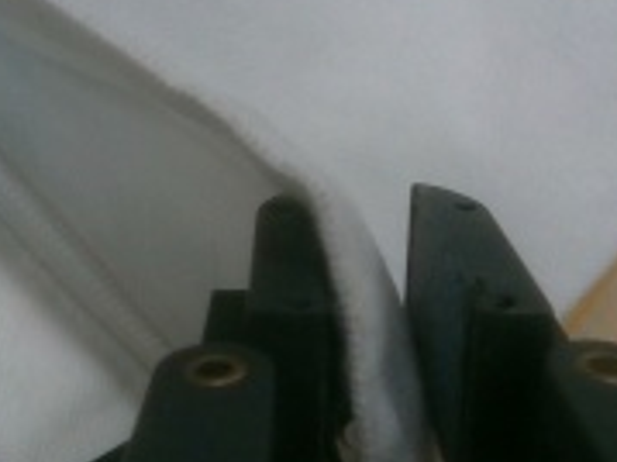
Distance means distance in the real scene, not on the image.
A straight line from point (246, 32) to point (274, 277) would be 9.4 centimeters long.
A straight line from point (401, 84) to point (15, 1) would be 8.5 centimeters long.
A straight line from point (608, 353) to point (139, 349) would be 6.8 centimeters long.
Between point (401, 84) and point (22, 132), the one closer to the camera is point (22, 132).
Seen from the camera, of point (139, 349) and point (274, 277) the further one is point (139, 349).
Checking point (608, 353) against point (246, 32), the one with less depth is point (608, 353).
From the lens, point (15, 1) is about 11.8 centimeters away.
